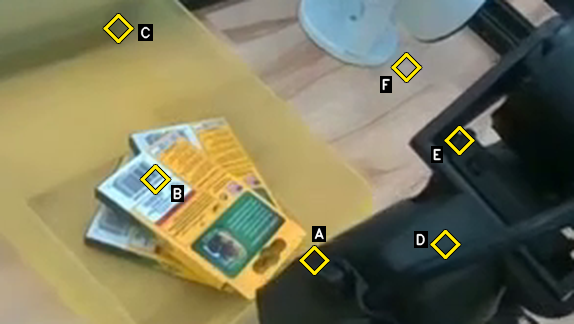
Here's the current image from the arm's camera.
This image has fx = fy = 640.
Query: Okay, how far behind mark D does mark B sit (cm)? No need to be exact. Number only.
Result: 22
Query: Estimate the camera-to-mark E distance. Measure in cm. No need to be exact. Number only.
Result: 24
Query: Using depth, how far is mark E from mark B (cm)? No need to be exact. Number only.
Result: 24
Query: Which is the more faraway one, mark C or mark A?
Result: mark C
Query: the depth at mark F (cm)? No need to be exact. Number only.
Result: 66
